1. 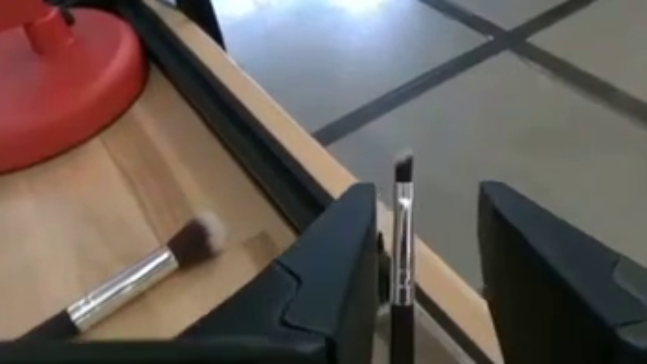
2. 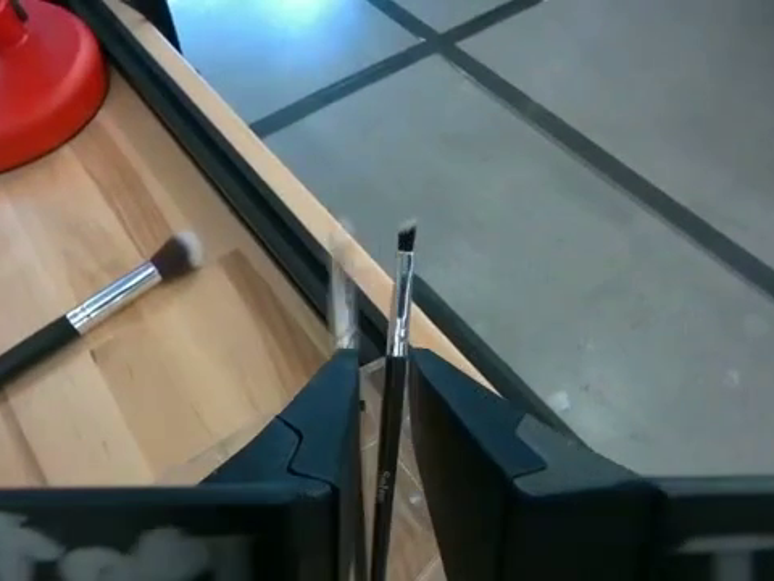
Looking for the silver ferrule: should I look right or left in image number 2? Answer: Left.
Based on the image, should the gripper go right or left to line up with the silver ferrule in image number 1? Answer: Left.
